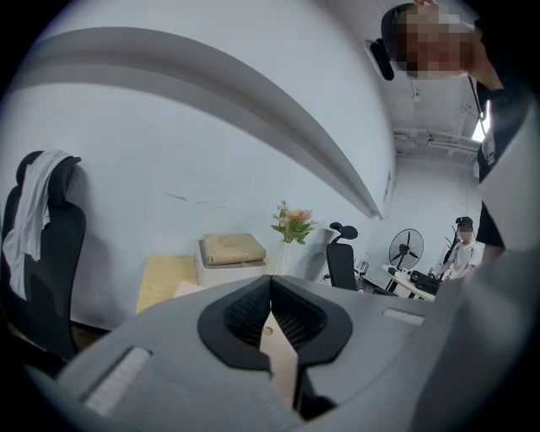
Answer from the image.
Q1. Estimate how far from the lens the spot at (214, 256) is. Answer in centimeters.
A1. 39.4 centimeters, roughly.

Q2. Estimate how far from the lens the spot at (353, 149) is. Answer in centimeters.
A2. 76.6 centimeters, roughly.

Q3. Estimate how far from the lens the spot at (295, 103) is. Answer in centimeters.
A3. 42.7 centimeters, roughly.

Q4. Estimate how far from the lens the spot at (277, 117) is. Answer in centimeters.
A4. 56.0 centimeters, roughly.

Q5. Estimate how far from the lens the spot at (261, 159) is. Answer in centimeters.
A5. 59.0 centimeters, roughly.

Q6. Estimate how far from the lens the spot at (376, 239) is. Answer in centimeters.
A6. 227.8 centimeters, roughly.

